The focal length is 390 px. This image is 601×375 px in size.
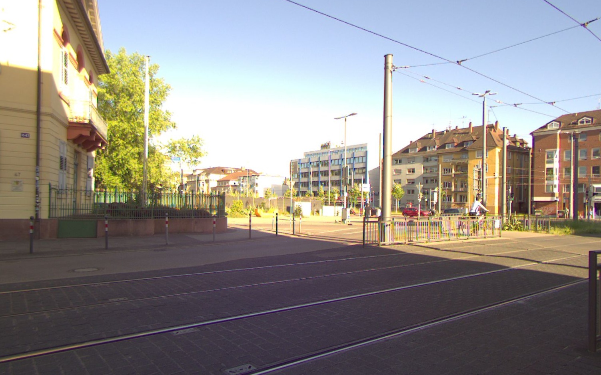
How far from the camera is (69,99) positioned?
51.6 feet

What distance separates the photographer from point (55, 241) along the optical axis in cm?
1215

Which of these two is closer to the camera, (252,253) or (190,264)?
(190,264)

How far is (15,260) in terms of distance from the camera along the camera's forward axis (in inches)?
346

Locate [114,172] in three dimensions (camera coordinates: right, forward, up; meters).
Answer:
(-26.02, 53.34, 2.07)

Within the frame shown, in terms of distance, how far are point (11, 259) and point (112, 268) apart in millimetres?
3236

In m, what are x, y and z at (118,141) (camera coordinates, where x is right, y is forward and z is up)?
(-23.34, 49.12, 5.70)

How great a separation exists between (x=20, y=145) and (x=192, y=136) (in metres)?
47.7

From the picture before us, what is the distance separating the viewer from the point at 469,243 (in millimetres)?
14373

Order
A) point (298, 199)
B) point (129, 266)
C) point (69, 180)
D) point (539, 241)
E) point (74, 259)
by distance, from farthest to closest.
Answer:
point (298, 199)
point (69, 180)
point (539, 241)
point (74, 259)
point (129, 266)

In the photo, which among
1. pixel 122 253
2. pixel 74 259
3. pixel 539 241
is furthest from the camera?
pixel 539 241

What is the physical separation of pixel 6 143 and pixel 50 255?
533cm

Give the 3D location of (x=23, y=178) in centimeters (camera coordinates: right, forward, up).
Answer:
(-956, 1292, 30)

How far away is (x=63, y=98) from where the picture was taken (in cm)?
1544

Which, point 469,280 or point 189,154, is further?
point 189,154

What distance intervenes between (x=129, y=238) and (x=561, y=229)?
22324 millimetres

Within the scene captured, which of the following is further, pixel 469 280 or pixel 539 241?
pixel 539 241

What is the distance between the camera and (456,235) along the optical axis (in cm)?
1703

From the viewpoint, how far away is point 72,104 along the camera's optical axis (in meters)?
16.9

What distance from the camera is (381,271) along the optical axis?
25.8 ft

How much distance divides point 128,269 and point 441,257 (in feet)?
25.3

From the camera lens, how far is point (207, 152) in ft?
199

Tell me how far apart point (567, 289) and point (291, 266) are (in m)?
4.90
